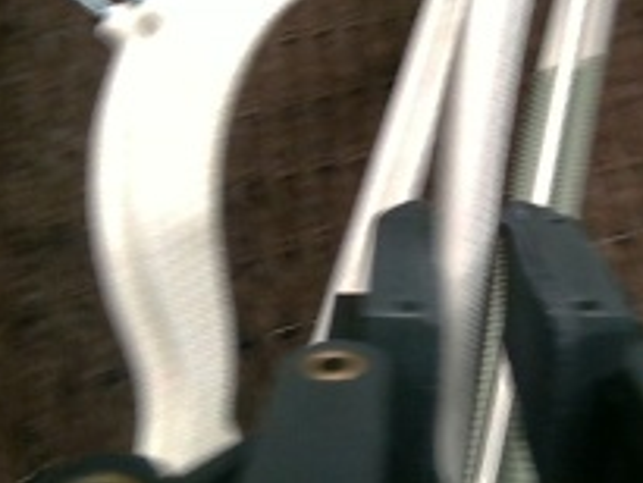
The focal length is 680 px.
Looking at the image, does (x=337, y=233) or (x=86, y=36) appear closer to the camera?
(x=337, y=233)

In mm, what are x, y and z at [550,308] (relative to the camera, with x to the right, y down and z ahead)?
(26, 8, 76)

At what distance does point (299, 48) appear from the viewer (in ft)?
0.79

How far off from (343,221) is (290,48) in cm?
7.0

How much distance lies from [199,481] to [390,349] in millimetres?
25

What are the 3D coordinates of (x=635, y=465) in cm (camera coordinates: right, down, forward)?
(3.2, 2.3, 6.7)

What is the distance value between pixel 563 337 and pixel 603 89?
0.19m

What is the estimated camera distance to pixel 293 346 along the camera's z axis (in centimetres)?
20.0

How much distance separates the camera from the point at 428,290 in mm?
83

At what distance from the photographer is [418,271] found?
0.287 ft

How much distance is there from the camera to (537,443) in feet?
0.26

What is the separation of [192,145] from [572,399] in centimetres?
7.9

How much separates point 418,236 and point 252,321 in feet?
0.37

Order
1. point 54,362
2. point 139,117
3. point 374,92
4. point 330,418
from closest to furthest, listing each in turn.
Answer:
1. point 330,418
2. point 139,117
3. point 54,362
4. point 374,92

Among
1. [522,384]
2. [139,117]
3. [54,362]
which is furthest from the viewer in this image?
[54,362]

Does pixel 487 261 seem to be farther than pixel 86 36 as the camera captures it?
No

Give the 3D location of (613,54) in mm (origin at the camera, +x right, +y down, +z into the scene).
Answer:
(108, -69, 239)

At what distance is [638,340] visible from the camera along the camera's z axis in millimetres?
73

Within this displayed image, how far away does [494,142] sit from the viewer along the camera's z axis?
10.4cm

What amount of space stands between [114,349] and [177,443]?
8.4 centimetres

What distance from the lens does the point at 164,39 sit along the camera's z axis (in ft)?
0.41

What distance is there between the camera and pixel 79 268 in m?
0.21

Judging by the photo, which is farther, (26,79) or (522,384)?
(26,79)
